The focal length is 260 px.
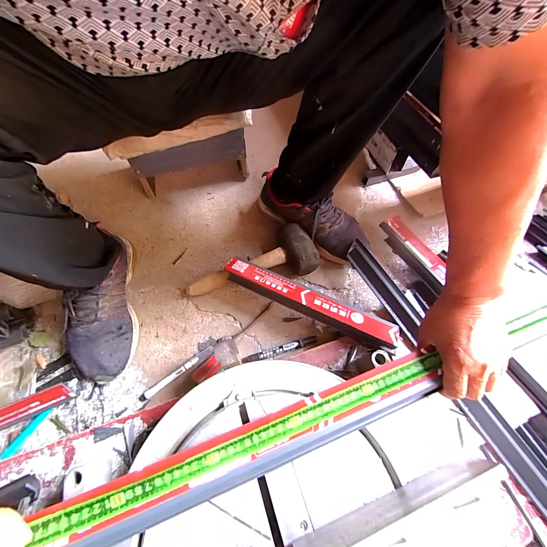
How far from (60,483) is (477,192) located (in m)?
0.634

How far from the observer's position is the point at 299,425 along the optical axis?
0.315 meters

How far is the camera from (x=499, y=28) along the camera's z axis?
191 mm

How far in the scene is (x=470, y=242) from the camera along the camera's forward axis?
30.2cm

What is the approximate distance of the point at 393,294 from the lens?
47.8cm

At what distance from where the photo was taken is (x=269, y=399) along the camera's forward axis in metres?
0.350

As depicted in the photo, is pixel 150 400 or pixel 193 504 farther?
pixel 150 400

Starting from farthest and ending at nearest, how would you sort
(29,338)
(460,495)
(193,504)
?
1. (29,338)
2. (193,504)
3. (460,495)

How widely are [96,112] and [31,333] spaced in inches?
16.17

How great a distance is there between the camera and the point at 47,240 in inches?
12.26

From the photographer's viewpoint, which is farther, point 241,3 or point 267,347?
point 267,347

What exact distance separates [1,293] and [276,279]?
463 mm

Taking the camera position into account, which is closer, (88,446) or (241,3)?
(241,3)

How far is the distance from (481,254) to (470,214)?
46mm

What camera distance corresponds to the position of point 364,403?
327 millimetres

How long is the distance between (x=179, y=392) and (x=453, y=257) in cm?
45.4

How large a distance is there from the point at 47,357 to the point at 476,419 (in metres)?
0.712

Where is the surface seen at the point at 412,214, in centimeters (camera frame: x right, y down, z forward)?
(32.7, -13.8, 62.4)

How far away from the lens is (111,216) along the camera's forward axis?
62.2cm

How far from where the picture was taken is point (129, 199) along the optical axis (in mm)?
650

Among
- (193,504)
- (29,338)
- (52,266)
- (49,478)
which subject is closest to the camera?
(193,504)

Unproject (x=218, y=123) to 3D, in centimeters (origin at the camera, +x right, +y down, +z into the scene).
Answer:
(-10.5, -28.3, 50.1)

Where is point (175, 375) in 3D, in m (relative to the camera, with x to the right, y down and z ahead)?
(-0.167, 0.173, 0.450)
